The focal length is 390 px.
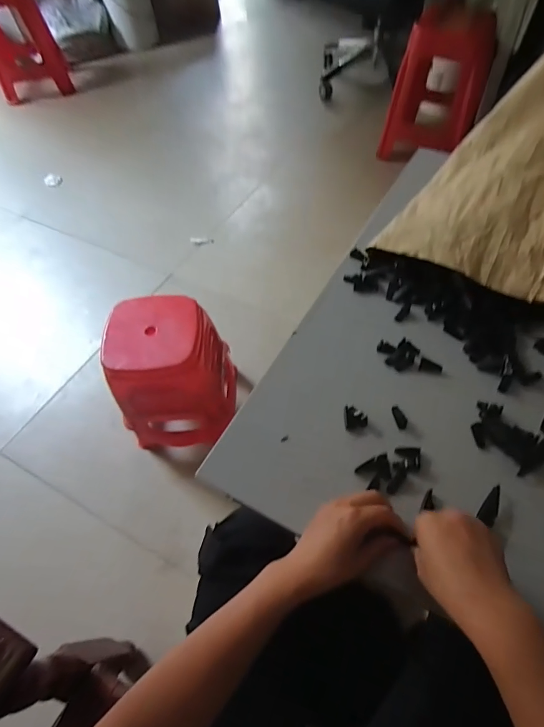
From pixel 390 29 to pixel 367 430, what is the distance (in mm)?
2523

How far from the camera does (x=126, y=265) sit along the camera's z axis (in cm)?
199.5

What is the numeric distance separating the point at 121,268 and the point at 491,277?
1.79 m

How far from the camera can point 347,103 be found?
2.39 meters

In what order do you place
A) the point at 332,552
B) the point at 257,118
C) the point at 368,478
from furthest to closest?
the point at 257,118
the point at 368,478
the point at 332,552

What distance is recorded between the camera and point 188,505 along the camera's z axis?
991mm

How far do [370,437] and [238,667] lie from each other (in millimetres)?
278

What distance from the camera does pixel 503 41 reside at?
59.99 inches

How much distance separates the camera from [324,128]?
2.22 m

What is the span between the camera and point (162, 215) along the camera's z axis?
6.878ft

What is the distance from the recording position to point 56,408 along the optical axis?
3.953 ft

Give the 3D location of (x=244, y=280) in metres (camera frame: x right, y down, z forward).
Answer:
(-0.120, -0.355, 1.781)

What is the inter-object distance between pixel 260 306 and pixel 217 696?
1.61m

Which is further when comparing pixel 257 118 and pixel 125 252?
pixel 257 118

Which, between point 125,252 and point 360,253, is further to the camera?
point 125,252

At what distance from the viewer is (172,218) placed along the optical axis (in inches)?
83.05

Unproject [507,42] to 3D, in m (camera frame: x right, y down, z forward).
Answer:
(0.866, -1.159, 1.517)

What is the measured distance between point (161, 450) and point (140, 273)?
1221mm

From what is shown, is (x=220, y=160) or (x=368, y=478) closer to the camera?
(x=368, y=478)

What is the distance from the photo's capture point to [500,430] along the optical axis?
456 mm

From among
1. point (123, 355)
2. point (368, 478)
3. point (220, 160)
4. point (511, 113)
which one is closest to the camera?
point (368, 478)

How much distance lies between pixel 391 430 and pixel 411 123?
2.08 metres

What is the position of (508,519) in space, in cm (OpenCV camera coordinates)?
(26.0, 17.3, 40.0)
